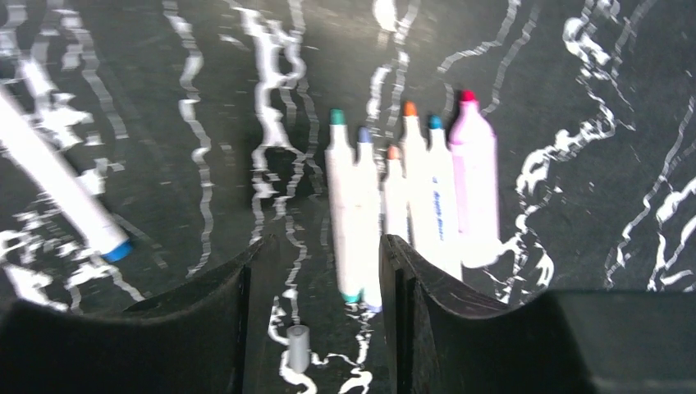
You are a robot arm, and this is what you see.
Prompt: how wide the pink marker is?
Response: 2.3 centimetres

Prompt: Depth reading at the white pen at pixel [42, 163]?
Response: 16.7 centimetres

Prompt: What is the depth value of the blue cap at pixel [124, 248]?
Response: 18.4 centimetres

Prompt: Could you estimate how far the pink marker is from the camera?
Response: 18.2 centimetres

